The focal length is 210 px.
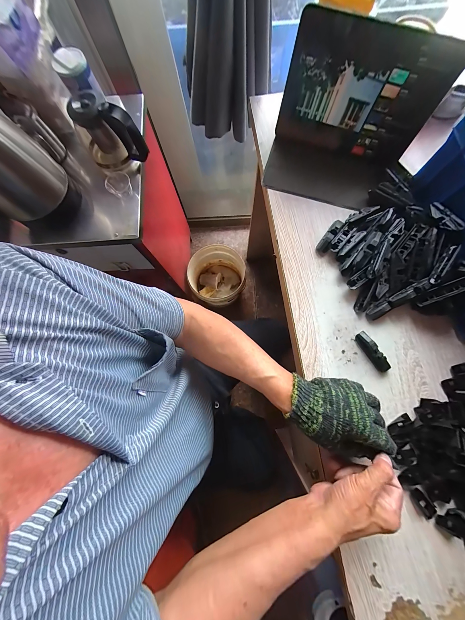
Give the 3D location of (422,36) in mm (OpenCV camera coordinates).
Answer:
(272, -392, 306)

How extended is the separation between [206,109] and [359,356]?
0.66 metres

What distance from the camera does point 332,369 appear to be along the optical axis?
371mm

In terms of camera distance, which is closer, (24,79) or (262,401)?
(24,79)

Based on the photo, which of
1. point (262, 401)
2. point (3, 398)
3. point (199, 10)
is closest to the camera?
point (3, 398)

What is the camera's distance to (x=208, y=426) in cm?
37.9

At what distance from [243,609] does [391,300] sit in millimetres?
451

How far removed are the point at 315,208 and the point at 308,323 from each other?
236mm

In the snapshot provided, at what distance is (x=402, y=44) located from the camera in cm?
31.6

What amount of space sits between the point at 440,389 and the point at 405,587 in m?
0.29

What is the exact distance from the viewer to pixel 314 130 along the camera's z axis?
1.416 ft

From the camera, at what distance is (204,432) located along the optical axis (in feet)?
1.19

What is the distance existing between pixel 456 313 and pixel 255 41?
0.68 metres

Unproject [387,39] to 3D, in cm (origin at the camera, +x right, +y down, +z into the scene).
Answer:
(23.1, -40.2, 31.7)

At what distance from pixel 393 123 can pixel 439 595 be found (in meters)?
0.75

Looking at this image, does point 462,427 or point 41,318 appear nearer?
point 41,318

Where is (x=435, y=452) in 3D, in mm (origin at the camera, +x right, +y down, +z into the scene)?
(303, 213, 319)

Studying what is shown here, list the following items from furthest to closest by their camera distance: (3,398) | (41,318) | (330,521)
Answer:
(330,521) > (41,318) > (3,398)

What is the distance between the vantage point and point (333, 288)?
1.316 ft

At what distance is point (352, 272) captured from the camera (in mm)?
382

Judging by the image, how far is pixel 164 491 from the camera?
248 millimetres

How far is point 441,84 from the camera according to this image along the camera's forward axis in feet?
1.08

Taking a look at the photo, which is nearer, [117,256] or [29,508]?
[29,508]
